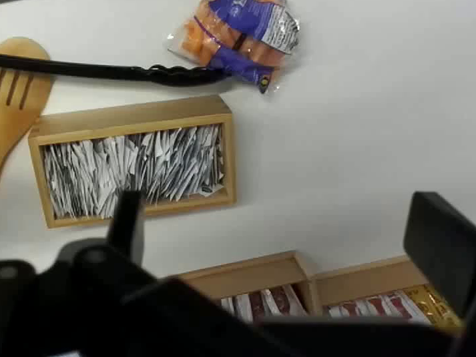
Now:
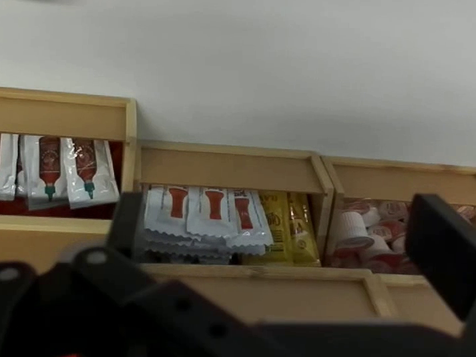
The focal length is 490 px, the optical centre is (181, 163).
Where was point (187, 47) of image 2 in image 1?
[323, 207]
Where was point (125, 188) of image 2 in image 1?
[317, 312]
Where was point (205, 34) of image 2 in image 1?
[333, 196]
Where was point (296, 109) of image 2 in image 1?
hidden
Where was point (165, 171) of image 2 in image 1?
[334, 294]
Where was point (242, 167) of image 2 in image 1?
[385, 276]
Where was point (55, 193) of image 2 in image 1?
hidden
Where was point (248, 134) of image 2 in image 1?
[378, 251]
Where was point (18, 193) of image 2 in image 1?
hidden
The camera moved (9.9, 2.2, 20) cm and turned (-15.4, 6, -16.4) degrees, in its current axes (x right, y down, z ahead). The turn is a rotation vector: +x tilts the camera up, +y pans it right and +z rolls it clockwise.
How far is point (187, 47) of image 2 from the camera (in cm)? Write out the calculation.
In image 1: (323, 207)
Lens distortion: small
Without the rotation = (323, 207) rotated by (15.4, -6, 16.4) degrees = (270, 107)
Shift in x = 270 - 187 = 83 px
Pixels from centre = 270 - 181 = 89 px
Depth = (focal length · move right - pixels from centre · move ahead) / shift = (490 · 9.9 - 89 · 20) / 83 = (4851 - 1780) / 83 = 3071 / 83 = 37.0 cm
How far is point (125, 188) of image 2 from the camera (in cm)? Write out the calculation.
In image 1: (317, 312)
Lens distortion: small
Without the rotation = (317, 312) rotated by (15.4, -6, 16.4) degrees = (232, 199)
Shift in x = 232 - 125 = 107 px
Pixels from centre = 232 - 181 = 51 px
Depth = (focal length · move right - pixels from centre · move ahead) / shift = (490 · 9.9 - 51 · 20) / 107 = (4851 - 1020) / 107 = 3831 / 107 = 35.8 cm
